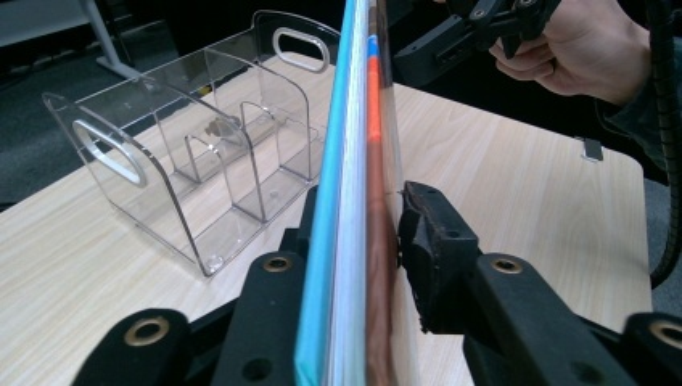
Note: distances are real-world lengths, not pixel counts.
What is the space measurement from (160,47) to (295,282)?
103.88 inches

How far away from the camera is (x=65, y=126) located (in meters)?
0.288

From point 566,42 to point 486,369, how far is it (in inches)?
9.32

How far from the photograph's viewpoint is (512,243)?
0.365 m

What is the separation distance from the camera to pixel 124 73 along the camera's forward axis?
1.860 m

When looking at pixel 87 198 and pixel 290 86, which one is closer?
pixel 290 86

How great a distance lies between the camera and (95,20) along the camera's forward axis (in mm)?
1772

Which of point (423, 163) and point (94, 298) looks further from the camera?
point (423, 163)

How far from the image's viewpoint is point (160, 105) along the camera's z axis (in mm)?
359

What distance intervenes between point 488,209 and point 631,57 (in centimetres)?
20.2

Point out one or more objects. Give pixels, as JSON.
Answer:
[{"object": "clear plastic organiser", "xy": [193, 161]}]

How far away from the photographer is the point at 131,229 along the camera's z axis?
0.357m

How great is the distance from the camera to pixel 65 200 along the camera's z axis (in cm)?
38.2

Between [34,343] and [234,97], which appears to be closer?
[34,343]

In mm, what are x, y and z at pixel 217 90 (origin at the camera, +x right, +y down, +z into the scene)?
(-143, -119, 404)

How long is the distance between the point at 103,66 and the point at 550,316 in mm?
2423

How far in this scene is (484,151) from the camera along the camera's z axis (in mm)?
472

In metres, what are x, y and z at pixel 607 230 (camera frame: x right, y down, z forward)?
(0.294, 0.042, 0.383)
